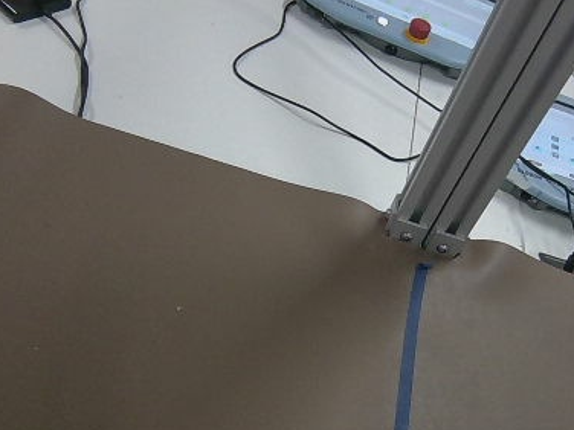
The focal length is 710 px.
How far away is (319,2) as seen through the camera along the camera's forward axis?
967mm

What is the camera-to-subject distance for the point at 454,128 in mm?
504

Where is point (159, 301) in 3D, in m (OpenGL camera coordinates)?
(-0.088, -0.060, -0.501)

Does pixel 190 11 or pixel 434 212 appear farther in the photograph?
pixel 190 11

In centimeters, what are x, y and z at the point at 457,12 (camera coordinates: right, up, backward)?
(24.8, 29.4, -103.6)

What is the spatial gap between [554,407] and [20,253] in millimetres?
401

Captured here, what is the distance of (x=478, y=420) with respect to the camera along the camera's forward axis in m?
0.489

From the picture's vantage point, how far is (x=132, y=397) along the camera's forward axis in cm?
44.9

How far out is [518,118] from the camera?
0.487m

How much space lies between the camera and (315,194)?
0.604 m

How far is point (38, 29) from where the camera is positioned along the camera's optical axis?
0.836 meters

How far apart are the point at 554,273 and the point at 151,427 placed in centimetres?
36.9

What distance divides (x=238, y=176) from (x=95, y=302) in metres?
0.169

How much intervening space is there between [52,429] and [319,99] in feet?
1.820

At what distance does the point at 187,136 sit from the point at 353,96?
9.14 inches

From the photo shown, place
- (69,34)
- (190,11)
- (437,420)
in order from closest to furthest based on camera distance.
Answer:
(437,420)
(69,34)
(190,11)

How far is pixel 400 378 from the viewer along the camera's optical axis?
49.8 cm

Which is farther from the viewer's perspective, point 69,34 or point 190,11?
point 190,11

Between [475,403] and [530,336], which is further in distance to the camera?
[530,336]

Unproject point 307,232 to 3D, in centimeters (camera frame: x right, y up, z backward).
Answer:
(1.7, -1.4, -57.4)

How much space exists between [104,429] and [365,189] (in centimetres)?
43.6

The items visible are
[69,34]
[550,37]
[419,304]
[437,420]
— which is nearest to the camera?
[550,37]

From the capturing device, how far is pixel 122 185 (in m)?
0.566
